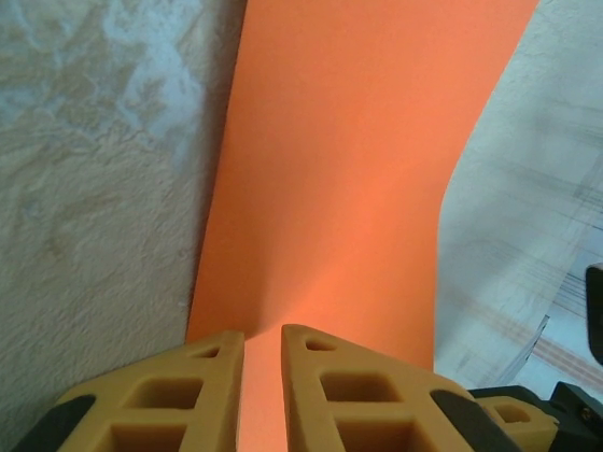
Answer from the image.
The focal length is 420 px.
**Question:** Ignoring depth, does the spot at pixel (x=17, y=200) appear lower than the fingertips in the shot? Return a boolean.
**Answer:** false

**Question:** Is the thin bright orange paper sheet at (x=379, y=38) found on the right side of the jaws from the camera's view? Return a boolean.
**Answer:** true

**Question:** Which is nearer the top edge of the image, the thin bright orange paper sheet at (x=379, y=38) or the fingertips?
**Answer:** the thin bright orange paper sheet at (x=379, y=38)

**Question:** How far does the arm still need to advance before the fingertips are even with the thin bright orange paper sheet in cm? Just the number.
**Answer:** 1.2

